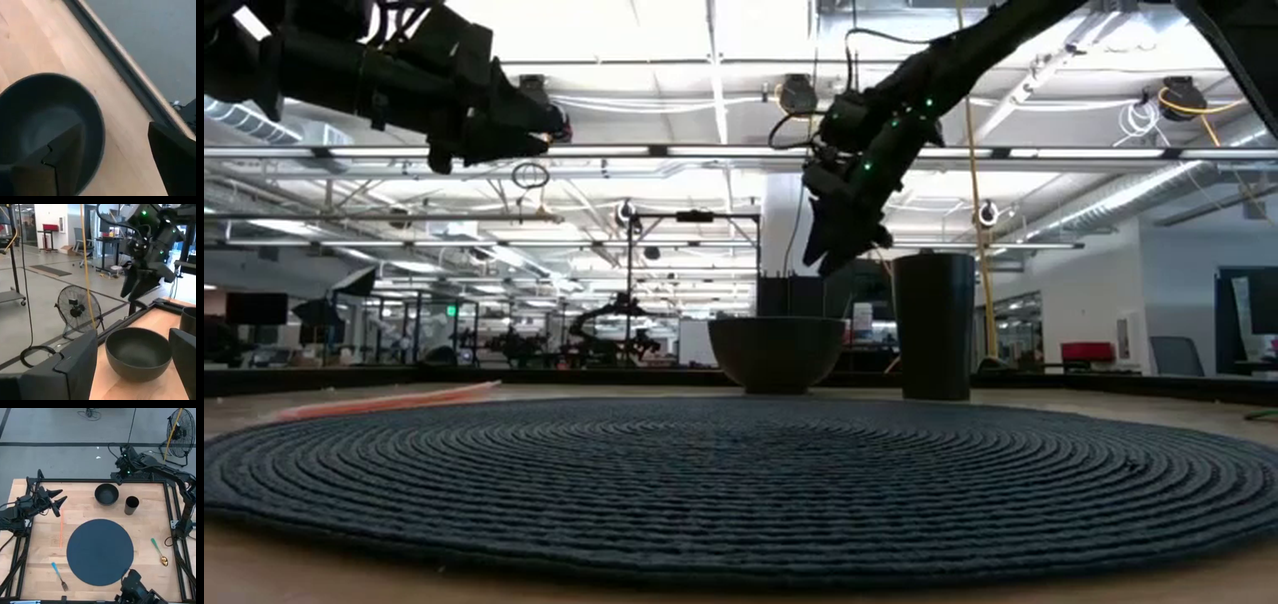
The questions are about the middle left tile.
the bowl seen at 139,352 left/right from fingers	right: 4.8 cm
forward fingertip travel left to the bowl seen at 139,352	28.1 cm
